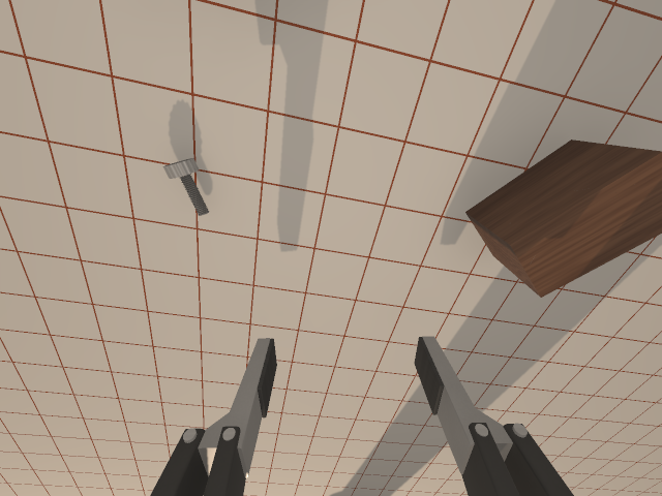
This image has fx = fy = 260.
How much should the end effector move right or left, up or down, and forward or back to get to the block?
Estimate: 3.6 inches to the right, 3.5 inches up and 0.4 inches back.
Which is more near to the fingers, the bolt or the spot at x=25, y=4?
The bolt sits closer.
sideways offset the spot at x=266, y=321 vs gripper
Looks like 2.2 inches to the left.
wrist view, fingers at the spot at x=67, y=87, up or down?
Head up to aim at the spot at x=67, y=87.
How far is it, along the gripper's heading, from the fingertips to the spot at x=266, y=321?
The spot at x=266, y=321: 1.3 inches.
What is the distance between the camera and the spot at x=67, y=87?
4.7 inches or so.
Lateral shift needed to align the end effector with the spot at x=67, y=87?
Best guess: 5.0 inches to the left.
